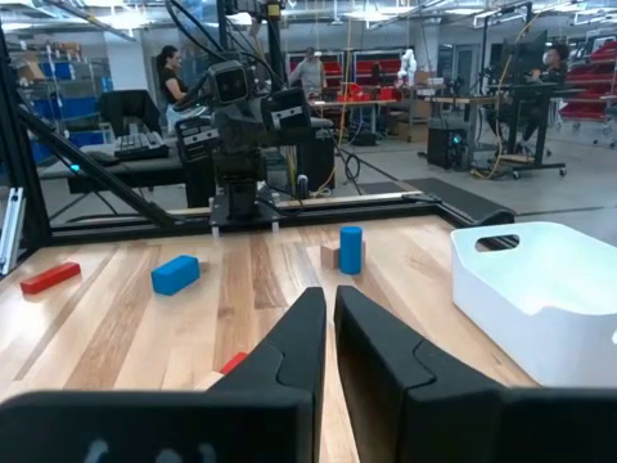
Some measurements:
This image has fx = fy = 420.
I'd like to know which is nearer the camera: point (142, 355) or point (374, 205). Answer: point (142, 355)
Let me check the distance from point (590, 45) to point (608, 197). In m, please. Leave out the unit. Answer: 2.04
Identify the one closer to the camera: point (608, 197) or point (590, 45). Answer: point (608, 197)
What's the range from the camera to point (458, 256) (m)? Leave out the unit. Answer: 0.46
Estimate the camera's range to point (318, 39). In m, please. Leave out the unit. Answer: 4.79
